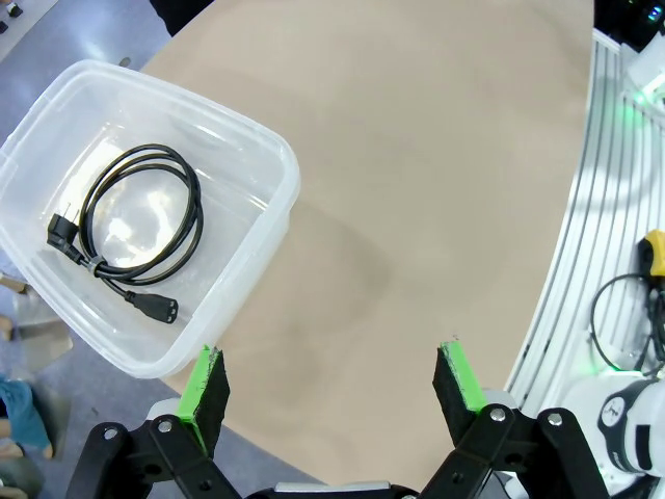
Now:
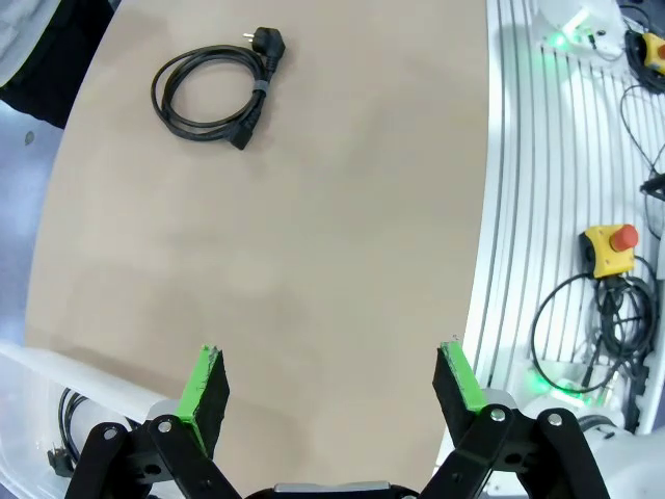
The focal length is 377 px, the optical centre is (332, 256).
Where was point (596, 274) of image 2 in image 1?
[653, 273]
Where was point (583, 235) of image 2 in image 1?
[643, 240]
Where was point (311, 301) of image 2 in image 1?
[433, 150]
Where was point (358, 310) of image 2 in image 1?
[474, 171]
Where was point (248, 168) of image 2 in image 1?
[402, 49]
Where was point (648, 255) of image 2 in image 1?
out of view
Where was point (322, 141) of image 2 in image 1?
[465, 55]
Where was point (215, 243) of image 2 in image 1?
[358, 84]
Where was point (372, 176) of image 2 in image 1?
[500, 88]
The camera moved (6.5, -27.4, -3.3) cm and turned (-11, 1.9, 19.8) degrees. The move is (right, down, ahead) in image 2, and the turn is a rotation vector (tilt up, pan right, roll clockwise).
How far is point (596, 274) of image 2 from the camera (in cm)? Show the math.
Same point in image 1: (653, 273)
Lens distortion: too large to triangulate
Depth ~ 49.5 cm
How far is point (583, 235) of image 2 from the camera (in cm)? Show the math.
Same point in image 1: (643, 240)
Lens distortion: too large to triangulate
Depth ~ 53.3 cm
